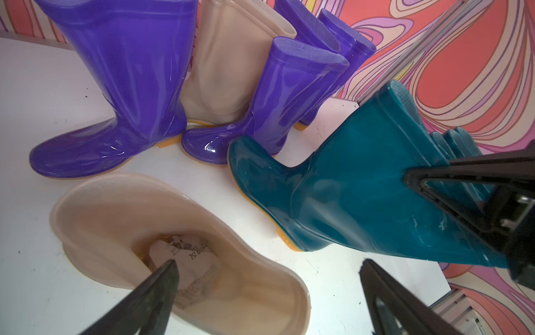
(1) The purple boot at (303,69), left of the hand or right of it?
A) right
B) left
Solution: A)
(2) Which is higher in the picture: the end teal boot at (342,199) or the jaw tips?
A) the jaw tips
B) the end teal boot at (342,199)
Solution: B)
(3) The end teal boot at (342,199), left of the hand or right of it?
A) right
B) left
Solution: A)
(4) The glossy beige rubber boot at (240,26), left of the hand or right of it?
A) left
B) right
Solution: A)
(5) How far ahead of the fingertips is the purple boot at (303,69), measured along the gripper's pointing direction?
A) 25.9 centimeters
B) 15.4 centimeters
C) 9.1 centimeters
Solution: A)
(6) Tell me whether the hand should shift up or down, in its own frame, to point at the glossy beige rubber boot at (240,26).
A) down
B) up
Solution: B)
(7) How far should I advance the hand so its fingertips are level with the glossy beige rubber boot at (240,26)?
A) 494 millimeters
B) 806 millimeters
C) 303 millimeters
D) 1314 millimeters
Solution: C)
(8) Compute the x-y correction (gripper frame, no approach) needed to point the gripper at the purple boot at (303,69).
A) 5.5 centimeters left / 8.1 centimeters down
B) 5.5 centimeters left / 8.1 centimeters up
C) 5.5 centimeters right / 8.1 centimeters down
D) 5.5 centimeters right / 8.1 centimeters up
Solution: D)
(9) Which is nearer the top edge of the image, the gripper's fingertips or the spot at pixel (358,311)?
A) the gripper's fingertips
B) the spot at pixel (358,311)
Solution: A)
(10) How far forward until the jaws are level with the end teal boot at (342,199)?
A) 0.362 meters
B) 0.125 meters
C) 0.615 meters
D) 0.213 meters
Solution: B)
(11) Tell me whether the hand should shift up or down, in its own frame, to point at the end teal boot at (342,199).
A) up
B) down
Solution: B)
